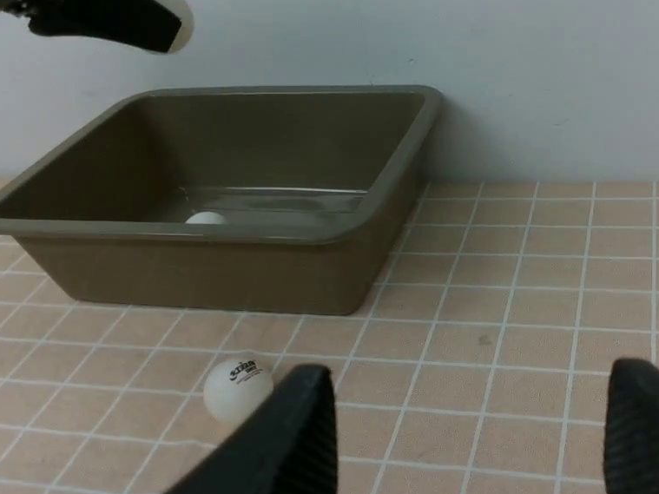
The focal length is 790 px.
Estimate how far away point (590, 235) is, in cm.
60.3
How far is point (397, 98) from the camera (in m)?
0.655
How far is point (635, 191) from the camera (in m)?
0.649
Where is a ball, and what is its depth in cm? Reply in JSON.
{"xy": [238, 388], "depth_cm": 46.2}
